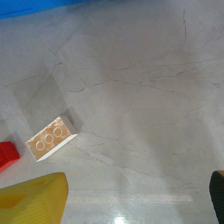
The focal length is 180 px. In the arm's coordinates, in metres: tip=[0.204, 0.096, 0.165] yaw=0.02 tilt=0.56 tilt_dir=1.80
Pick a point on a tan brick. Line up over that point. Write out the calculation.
Tan brick: at (51, 138)
Going straight down, the gripper lands at: (154, 148)
Gap right in the image ≈ -0.137 m
Gap up in the image ≈ 0.016 m
Image right, in the arm's axes = (cos(yaw), sin(yaw)) = (cos(0.02), sin(0.02)) = (1.000, 0.020)
Image up, in the arm's axes = (-sin(yaw), cos(yaw)) = (-0.020, 1.000)
Move = gap right × image right + gap up × image up = -0.137 × (1.000, 0.020) + 0.016 × (-0.020, 1.000) = (-0.137, 0.013) m
New position = tip + move = (0.204, 0.096) + (-0.137, 0.013) = (0.067, 0.109) m
Distance to move = √((-0.137)² + 0.013²) = 0.138 m
Lined up already (within 0.02 m)? 0.138 ≥ 0.02, so no
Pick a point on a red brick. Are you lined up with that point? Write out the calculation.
Red brick: at (0, 158)
Going straight down, the gripper lands at: (154, 148)
Gap right in the image ≈ -0.217 m
Gap up in the image ≈ -0.013 m
Image right, in the arm's axes = (cos(yaw), sin(yaw)) = (cos(0.02), sin(0.02)) = (1.000, 0.020)
Image up, in the arm's axes = (-sin(yaw), cos(yaw)) = (-0.020, 1.000)
Move = gap right × image right + gap up × image up = -0.217 × (1.000, 0.020) + (-0.013) × (-0.020, 1.000) = (-0.217, -0.017) m
New position = tip + move = (0.204, 0.096) + (-0.217, -0.017) = (-0.013, 0.079) m
Distance to move = √((-0.217)² + (-0.017)²) = 0.218 m
Lined up (within 0.02 m)? 0.218 ≥ 0.02, so no
